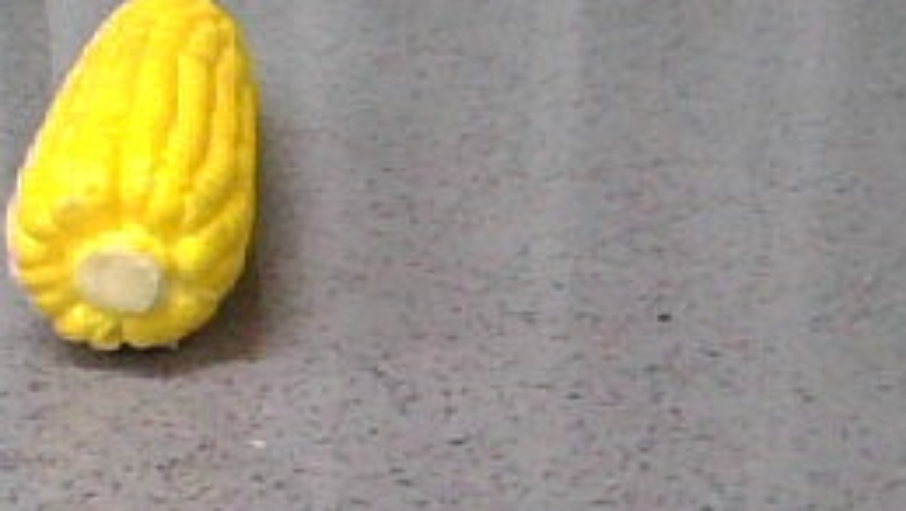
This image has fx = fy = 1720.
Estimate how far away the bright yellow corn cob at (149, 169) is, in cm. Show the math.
True size ~ 5.3 cm
Opposite edges: (19, 169), (260, 169)
Apparent size = 260 - 19 = 241 px
Depth = focal length * true size / apparent size = 1720 * 5.3 / 241 = 37.8 cm
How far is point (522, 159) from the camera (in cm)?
47.2
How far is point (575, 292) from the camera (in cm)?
39.2
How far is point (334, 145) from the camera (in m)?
0.482
